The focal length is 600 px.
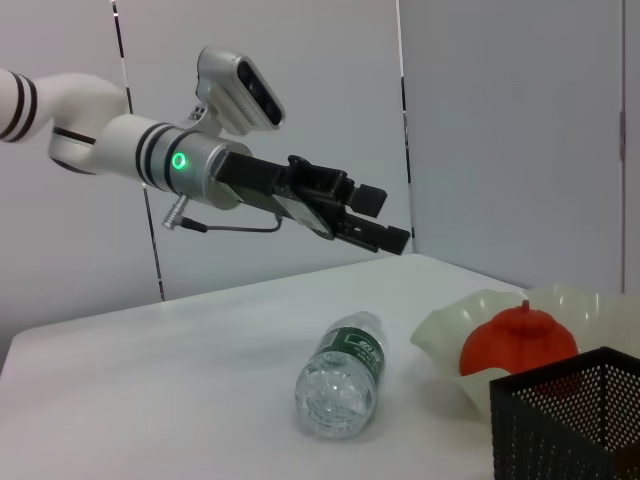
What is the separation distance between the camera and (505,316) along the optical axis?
1.559 feet

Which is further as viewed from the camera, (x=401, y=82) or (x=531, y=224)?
(x=401, y=82)

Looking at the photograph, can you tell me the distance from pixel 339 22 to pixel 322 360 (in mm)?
606

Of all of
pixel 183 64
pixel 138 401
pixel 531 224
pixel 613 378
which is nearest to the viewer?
pixel 613 378

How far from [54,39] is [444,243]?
600 millimetres

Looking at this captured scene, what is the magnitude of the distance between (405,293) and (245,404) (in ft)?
1.053

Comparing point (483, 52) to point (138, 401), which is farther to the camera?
point (483, 52)

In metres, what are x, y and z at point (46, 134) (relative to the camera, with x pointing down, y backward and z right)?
(-0.140, -0.800, -0.367)

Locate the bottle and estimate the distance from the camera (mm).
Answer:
(339,384), 438 mm

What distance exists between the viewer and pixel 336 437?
0.454 metres

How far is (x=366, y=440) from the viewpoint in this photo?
17.56 inches

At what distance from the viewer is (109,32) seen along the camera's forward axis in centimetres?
79.9

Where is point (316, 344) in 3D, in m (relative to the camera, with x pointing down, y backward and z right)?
(0.109, -0.639, -0.011)

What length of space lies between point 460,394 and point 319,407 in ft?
0.418

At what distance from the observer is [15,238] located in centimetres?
80.4

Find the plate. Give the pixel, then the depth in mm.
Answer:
[446,331], 515 mm

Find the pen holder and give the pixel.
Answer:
(571, 419)

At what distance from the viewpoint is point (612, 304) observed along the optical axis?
0.535 meters

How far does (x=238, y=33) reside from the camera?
2.794 ft

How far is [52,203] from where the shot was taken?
2.670 feet
